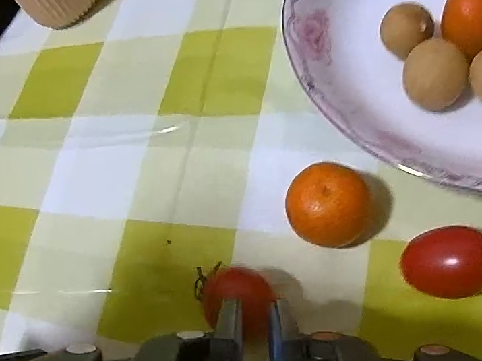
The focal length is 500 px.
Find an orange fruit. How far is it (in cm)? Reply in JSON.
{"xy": [326, 203], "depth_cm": 17.9}
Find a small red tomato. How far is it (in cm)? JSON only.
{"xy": [449, 260], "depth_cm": 15.9}
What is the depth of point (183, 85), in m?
0.26
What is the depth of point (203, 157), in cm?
23.3
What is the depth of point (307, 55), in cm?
20.4
